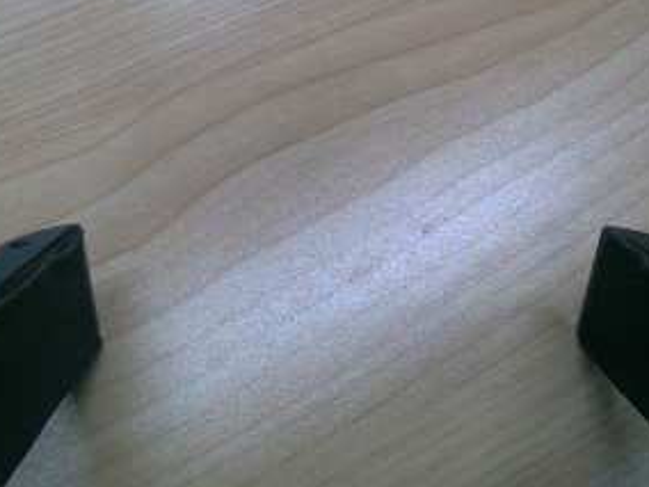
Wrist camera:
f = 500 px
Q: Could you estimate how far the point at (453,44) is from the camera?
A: Measured from the camera, the point at (453,44) is 13.0 centimeters away.
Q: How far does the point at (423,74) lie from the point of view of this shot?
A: The distance from the camera to the point at (423,74) is 12.6 centimeters.
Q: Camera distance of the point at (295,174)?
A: From the viewpoint of this photo, the point at (295,174) is 11.3 centimeters away.
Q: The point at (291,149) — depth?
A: From where the picture was taken, the point at (291,149) is about 11.5 centimeters away.
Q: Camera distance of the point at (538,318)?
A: Seen from the camera, the point at (538,318) lies at a depth of 10.3 centimeters.
